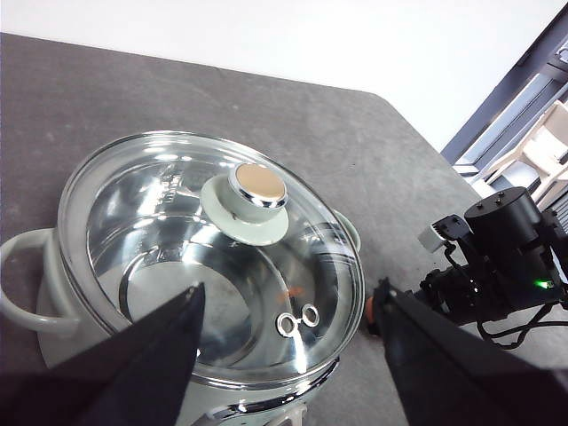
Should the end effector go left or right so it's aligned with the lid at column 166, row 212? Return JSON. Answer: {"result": "left"}
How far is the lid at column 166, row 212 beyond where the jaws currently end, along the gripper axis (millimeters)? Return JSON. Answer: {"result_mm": 237}
